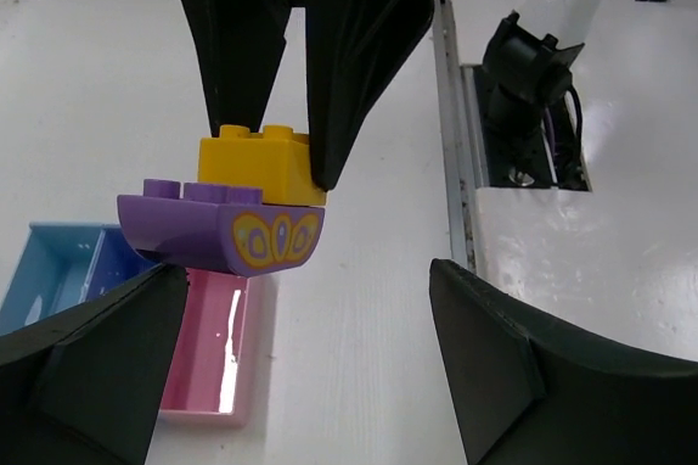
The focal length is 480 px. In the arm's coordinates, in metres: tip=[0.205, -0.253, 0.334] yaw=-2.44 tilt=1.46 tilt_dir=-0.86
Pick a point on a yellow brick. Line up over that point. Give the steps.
Yellow brick: at (259, 162)
Spot straight below the gripper: (303, 269)
Gap right in the image ≈ -0.013 m
Gap up in the image ≈ 0.024 m
Image right, in the arm's axes = (cos(yaw), sin(yaw)) = (cos(-2.44), sin(-2.44)) = (-0.764, -0.645)
Image up, in the arm's axes = (-sin(yaw), cos(yaw)) = (0.645, -0.764)
Move = gap right × image right + gap up × image up = -0.013 × (-0.764, -0.645) + 0.024 × (0.645, -0.764) = (0.025, -0.010) m
New position = tip + move = (0.205, -0.253) + (0.025, -0.010) = (0.230, -0.263) m
Distance to move = √(0.025² + (-0.010)²) = 0.027 m
Already lined up (within 0.02 m)? 0.027 ≥ 0.02, so no
